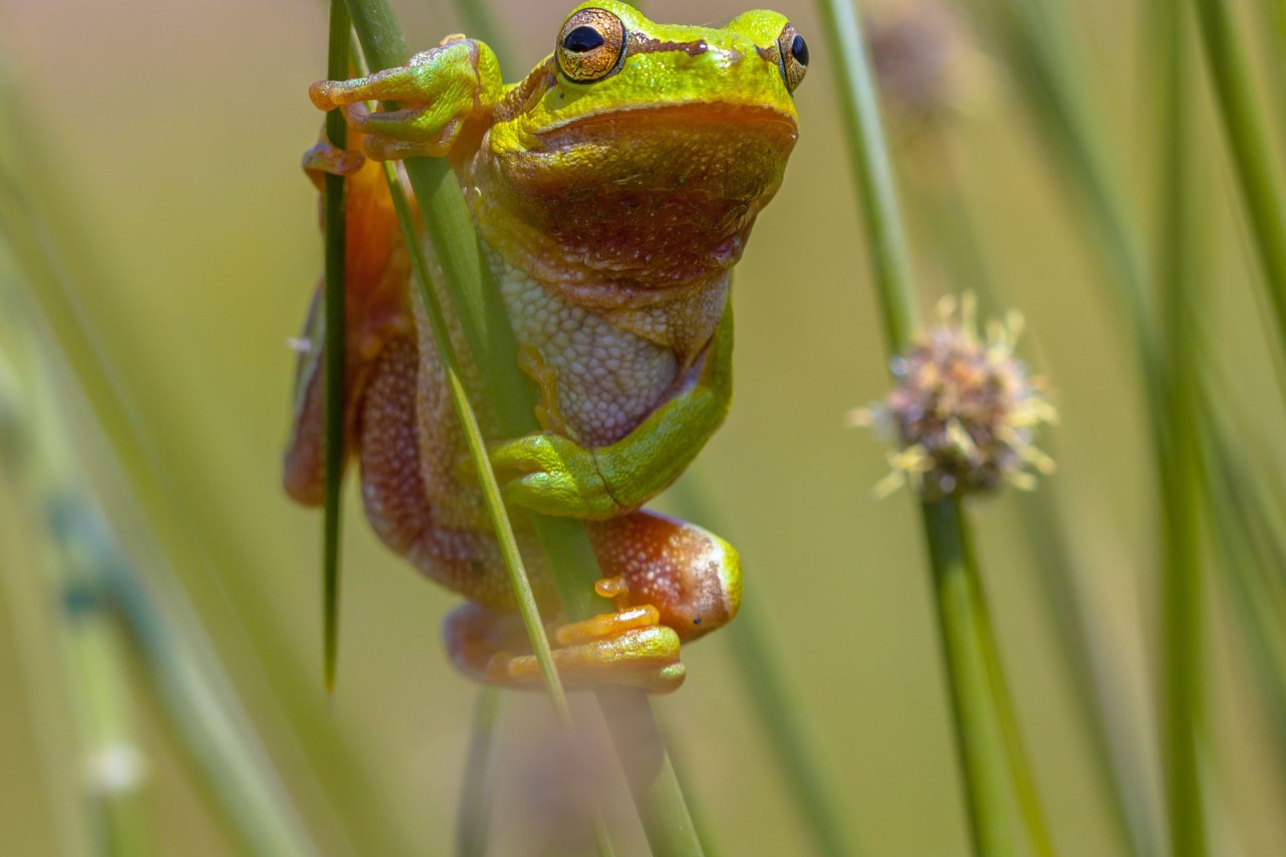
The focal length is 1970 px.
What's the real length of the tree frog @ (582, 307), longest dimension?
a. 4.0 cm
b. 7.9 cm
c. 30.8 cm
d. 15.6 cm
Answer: a. 4.0 cm
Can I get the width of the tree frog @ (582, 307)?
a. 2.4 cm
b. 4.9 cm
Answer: a. 2.4 cm
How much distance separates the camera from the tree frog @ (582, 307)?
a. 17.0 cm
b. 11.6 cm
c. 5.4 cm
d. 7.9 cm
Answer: b. 11.6 cm
